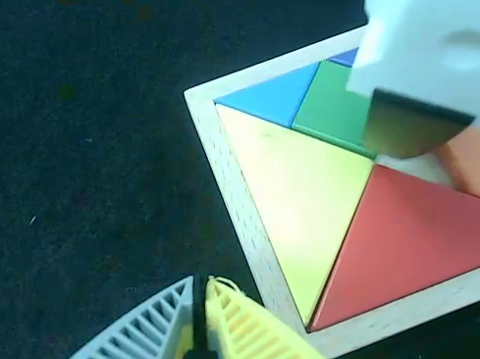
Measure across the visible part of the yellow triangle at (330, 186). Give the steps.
Actual span ~ 4.8 cm
Endpoints: (260, 217), (371, 170)
Span in the image = sqrt((371 - 260)**2 + (217 - 170)**2) = 121 px
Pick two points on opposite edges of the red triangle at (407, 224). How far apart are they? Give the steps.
Actual span ~ 4.8 cm
Endpoints: (386, 168), (432, 286)
Span in the image = sqrt((432 - 386)**2 + (286 - 168)**2) = 127 px
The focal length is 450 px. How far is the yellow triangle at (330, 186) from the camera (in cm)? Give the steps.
Distance = focal length * actual span / span in the image = 450 * 4.8 / 121 = 17.9 cm
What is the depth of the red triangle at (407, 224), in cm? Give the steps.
Distance = focal length * actual span / span in the image = 450 * 4.8 / 127 = 17.0 cm
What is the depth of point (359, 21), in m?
0.20
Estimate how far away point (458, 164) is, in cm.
17.5
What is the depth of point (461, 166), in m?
0.17
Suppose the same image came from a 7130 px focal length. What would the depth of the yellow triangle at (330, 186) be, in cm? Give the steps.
Distance = focal length * actual span / span in the image = 7130 * 4.8 / 121 = 282.8 cm
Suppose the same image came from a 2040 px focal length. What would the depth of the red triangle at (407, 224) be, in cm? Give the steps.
Distance = focal length * actual span / span in the image = 2040 * 4.8 / 127 = 77.1 cm
